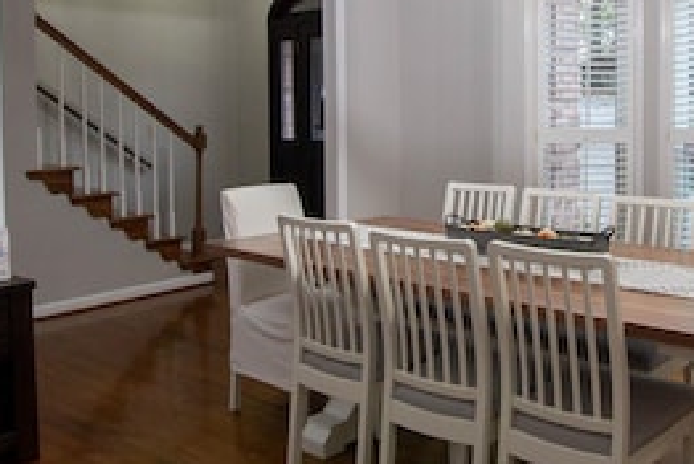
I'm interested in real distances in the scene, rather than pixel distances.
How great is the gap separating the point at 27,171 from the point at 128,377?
178cm

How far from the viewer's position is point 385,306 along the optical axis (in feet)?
8.36

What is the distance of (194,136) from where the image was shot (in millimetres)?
6348

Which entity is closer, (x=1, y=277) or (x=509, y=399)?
(x=509, y=399)

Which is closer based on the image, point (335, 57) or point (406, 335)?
point (406, 335)

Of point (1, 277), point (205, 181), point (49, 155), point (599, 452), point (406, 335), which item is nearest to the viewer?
point (599, 452)

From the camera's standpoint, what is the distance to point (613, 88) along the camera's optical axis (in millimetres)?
4471

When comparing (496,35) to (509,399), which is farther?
(496,35)

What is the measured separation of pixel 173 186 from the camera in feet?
21.2

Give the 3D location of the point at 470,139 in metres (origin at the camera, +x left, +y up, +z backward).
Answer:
(-0.80, 0.60, -4.98)

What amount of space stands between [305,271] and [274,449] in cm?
89

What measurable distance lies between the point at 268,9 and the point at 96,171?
2066 millimetres

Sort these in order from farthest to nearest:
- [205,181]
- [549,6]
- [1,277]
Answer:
[205,181] > [549,6] > [1,277]

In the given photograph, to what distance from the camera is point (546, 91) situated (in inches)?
181

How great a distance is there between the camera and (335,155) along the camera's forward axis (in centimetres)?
484

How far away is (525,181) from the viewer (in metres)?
4.71

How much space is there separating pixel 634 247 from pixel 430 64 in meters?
2.34

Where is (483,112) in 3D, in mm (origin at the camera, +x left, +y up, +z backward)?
(-871, 756, -4889)

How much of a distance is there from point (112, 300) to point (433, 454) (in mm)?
3278

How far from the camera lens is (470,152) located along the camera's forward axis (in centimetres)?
499

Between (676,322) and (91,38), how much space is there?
5.17 meters

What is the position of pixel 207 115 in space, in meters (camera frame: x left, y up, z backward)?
(1.10, 0.99, -6.82)

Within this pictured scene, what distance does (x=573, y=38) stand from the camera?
449 centimetres
